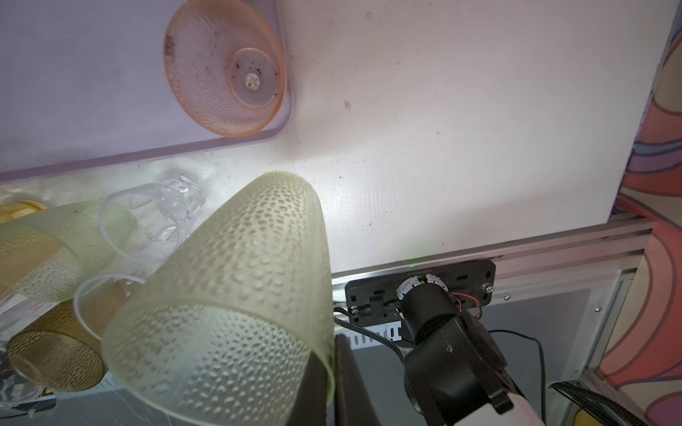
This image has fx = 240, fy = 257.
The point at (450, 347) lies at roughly 19.2 centimeters from the camera.
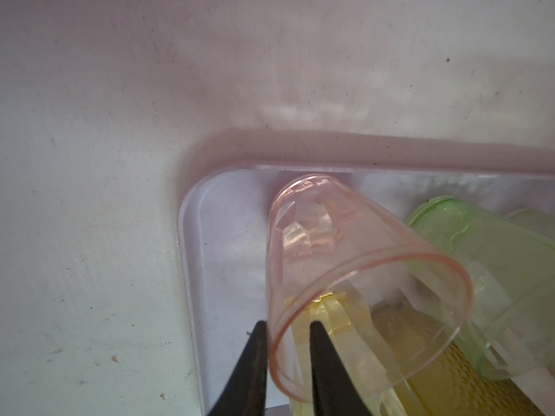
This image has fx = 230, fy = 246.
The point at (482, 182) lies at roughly 15.6 centimeters from the camera.
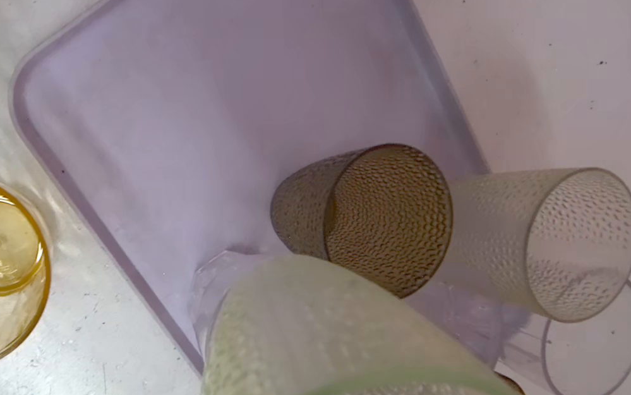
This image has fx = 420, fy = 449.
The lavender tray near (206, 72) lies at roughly 28.2 centimeters from the camera.
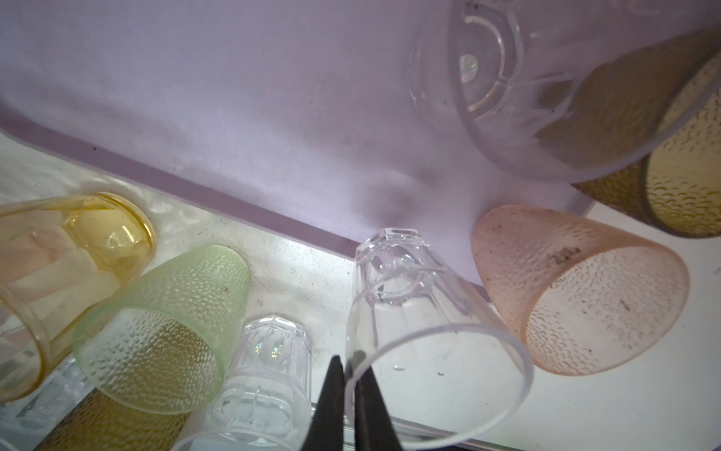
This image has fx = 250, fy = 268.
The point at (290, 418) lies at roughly 15.3 centimeters from the camera.
